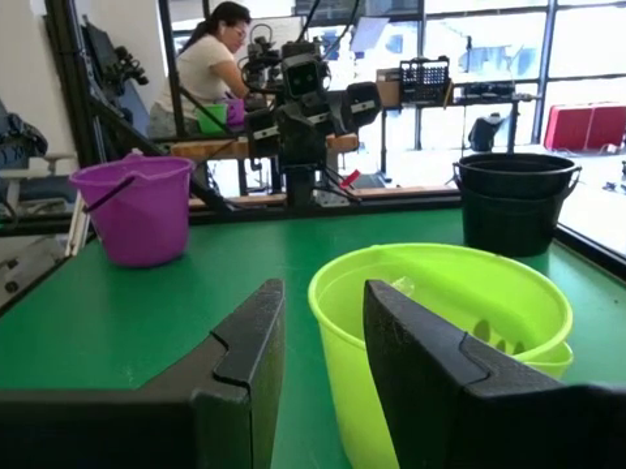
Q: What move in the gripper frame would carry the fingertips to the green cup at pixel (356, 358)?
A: Right: 2.1cm / down: 7.9cm / forward: 8.2cm.
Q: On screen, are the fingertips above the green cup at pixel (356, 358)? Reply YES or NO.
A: YES.
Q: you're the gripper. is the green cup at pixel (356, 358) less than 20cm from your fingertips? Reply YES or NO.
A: YES.
